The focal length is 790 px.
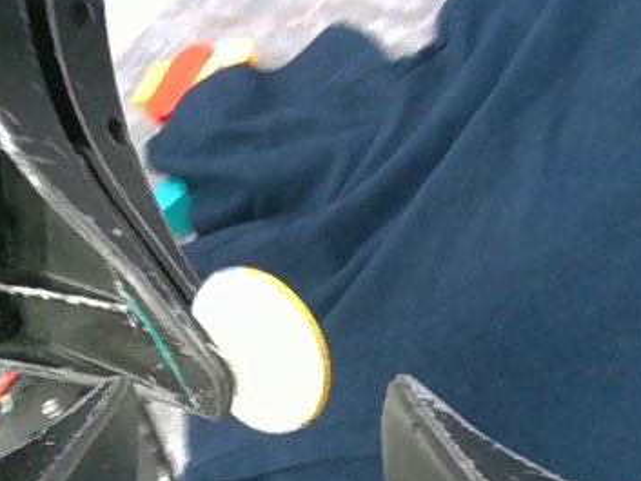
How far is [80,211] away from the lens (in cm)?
19.5

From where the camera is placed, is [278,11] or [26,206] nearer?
[26,206]

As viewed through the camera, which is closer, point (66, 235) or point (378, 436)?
point (66, 235)

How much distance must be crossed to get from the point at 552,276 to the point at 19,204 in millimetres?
218

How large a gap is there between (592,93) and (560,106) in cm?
1.5

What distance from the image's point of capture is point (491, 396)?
12.51 inches

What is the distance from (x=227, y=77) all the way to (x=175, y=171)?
70 millimetres

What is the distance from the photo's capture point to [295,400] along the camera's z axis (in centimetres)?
18.7

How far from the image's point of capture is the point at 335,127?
1.470 ft

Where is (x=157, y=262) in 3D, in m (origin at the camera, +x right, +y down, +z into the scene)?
(-0.044, 0.006, 0.206)

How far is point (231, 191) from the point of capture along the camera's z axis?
45.2 cm

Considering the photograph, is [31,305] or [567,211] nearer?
[31,305]

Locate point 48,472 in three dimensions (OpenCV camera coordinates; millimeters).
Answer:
(-33, 28, 91)

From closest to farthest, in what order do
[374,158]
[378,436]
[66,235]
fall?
[66,235], [378,436], [374,158]

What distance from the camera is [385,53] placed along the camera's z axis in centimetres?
46.7

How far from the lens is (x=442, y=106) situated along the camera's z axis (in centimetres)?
41.2

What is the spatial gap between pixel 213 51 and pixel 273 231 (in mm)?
177

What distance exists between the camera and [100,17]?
0.222 meters

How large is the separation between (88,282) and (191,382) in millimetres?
40

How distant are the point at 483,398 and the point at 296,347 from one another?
0.524 ft

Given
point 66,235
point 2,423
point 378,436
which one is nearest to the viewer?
point 66,235

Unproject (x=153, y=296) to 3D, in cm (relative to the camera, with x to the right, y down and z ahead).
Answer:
(-4.3, 1.4, 19.6)

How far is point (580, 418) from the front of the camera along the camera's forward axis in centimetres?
29.5
